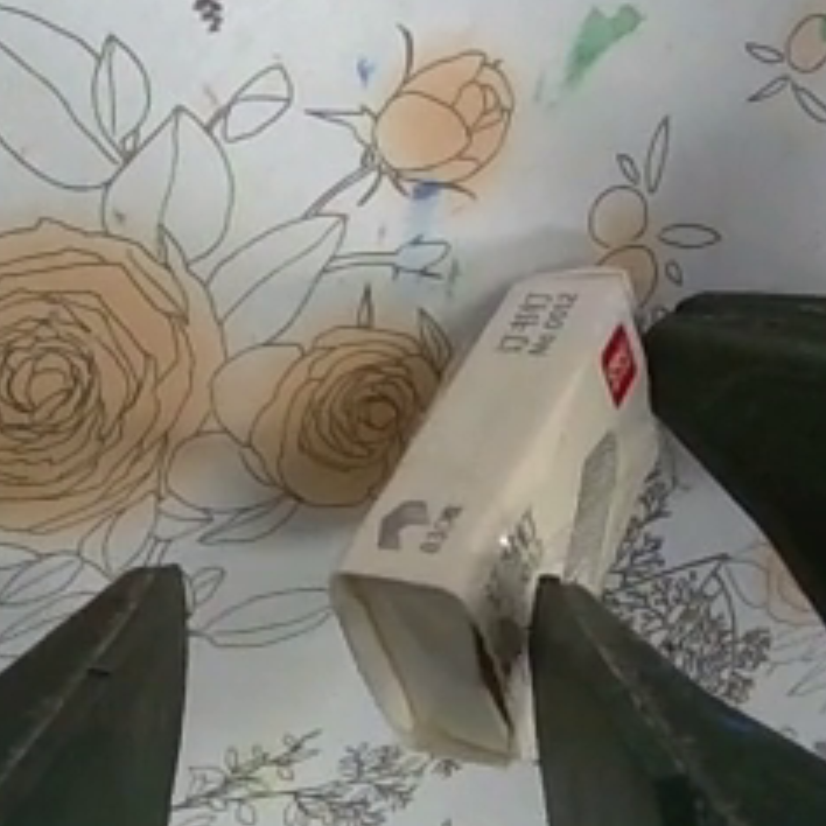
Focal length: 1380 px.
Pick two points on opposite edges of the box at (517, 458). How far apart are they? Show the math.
Physical size ≈ 6.4 cm
Edges: (404, 737), (595, 271)
Size in the image = √((595 − 404)² + (737 − 271)²) = 504 px
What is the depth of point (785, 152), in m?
0.194
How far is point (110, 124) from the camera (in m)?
0.148
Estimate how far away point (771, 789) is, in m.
0.087
